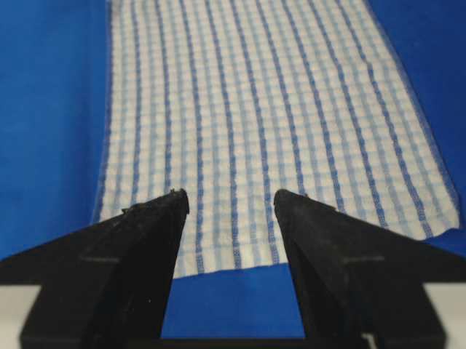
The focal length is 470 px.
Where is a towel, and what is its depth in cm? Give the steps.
Position in the image: (242, 99)
Opposite edges: (105, 138), (432, 138)
Size in the image = 432 - 105 = 327 px
Physical size: about 27.6 cm
Distance = focal length * physical size / size in the image = 470 * 27.6 / 327 = 39.7 cm
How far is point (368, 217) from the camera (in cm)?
34.9
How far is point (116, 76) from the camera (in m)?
0.46
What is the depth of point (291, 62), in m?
0.45
